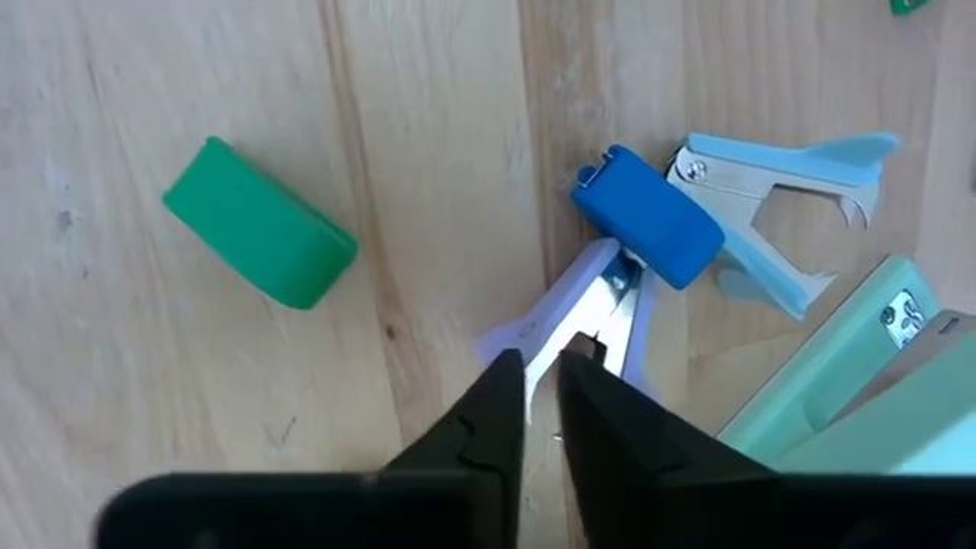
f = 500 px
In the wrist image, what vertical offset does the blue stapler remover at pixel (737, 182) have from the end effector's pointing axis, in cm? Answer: 3.5 cm up
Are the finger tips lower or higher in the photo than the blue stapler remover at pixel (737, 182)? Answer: lower
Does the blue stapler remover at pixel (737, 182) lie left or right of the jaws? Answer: right
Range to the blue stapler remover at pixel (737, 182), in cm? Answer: 13.0 cm
